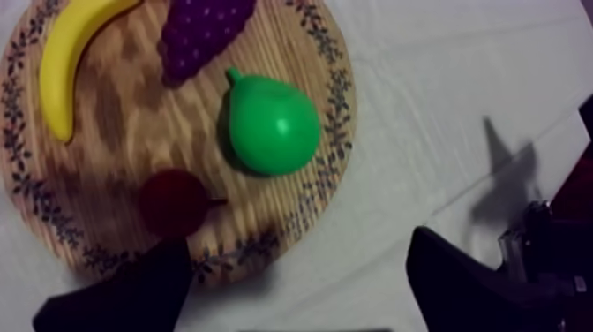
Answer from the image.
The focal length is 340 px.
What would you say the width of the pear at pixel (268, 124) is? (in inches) Looks like 2.6 inches.
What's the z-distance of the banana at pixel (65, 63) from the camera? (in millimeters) Roughly 207 millimeters.
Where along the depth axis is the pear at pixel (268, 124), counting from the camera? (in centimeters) Estimated at 22.8 centimeters.
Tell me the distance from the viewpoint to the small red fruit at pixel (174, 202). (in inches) About 8.8 inches.
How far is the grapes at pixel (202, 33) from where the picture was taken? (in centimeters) The camera is 23.4 centimeters from the grapes at pixel (202, 33).
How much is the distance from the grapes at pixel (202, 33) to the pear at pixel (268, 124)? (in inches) Looks like 3.5 inches.
